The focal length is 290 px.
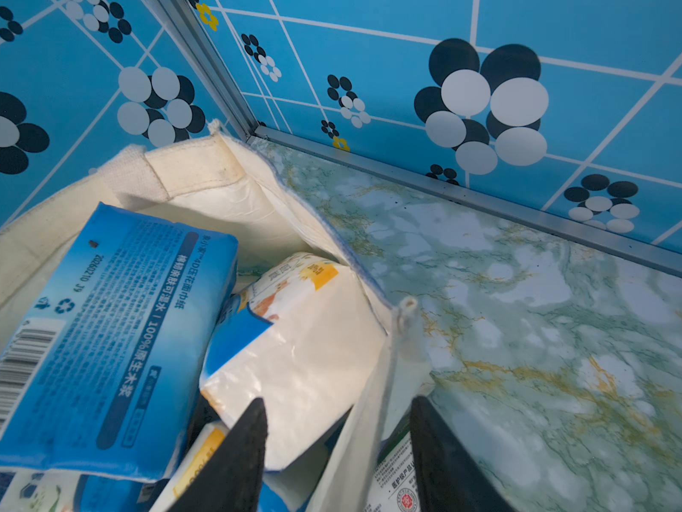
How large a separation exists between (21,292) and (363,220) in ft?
1.205

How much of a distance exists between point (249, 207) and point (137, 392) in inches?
4.65

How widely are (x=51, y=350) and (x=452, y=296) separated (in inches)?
14.51

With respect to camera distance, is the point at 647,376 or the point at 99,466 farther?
the point at 647,376

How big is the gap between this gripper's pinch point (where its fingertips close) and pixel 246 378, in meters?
0.065

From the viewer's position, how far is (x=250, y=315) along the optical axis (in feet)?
0.514

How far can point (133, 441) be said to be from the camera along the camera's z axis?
13.0 cm

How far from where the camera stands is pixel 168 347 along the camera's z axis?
0.493 feet

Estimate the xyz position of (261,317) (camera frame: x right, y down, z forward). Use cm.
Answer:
(-4.2, 3.0, 15.0)

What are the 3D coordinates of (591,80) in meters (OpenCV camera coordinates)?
(0.227, -0.149, 0.265)

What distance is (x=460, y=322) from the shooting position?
35.6 cm

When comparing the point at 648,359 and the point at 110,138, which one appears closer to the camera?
the point at 648,359

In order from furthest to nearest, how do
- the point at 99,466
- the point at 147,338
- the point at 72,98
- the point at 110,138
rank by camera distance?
the point at 110,138, the point at 72,98, the point at 147,338, the point at 99,466

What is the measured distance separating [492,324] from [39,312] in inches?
15.65

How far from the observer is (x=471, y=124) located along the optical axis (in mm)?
363

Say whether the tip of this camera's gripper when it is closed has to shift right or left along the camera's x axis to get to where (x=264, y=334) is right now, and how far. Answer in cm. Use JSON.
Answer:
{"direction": "left", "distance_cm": 3.5}

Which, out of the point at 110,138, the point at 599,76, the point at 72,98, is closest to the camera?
the point at 599,76

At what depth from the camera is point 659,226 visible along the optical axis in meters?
0.344

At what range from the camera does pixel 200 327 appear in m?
0.162

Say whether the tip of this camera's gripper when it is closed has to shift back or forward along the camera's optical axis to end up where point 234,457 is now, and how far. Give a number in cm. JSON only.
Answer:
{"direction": "back", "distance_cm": 2.9}

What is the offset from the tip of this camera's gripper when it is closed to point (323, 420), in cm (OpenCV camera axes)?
(-0.6, 3.2, 5.5)

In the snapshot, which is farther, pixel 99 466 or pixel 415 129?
pixel 415 129

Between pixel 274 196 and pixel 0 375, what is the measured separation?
15.1 centimetres

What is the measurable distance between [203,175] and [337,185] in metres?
0.308

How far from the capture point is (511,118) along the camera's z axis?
0.331m

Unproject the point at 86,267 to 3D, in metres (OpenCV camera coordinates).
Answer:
(-0.146, 0.006, 0.159)

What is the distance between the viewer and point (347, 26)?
0.339 meters
